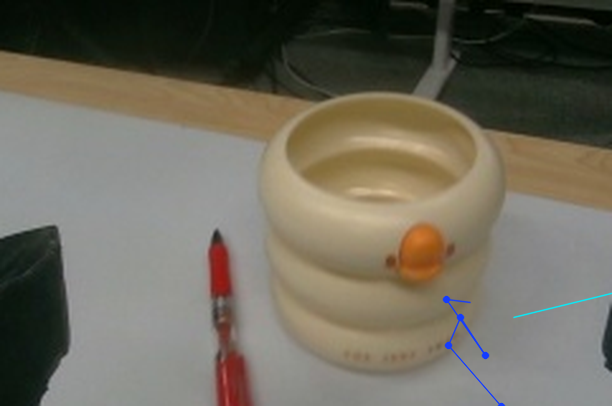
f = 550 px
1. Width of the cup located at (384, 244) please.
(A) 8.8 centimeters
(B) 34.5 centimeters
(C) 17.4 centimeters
(A) 8.8 centimeters
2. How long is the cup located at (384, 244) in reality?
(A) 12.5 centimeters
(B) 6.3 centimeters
(A) 12.5 centimeters
